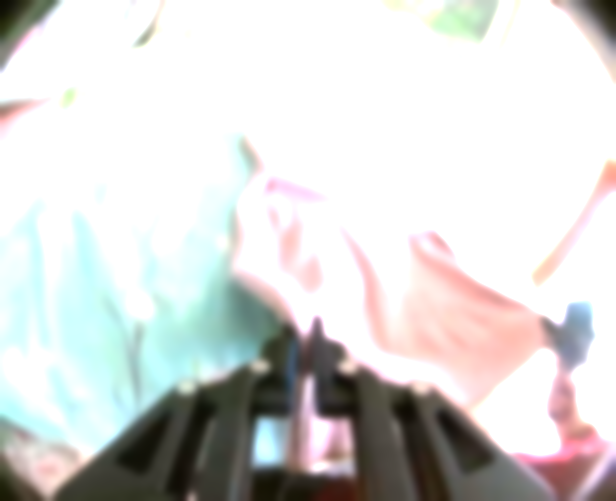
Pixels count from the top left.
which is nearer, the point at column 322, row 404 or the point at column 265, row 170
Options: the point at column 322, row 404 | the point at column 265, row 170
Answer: the point at column 322, row 404
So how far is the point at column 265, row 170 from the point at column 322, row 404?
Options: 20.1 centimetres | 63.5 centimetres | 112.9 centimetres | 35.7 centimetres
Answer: 35.7 centimetres
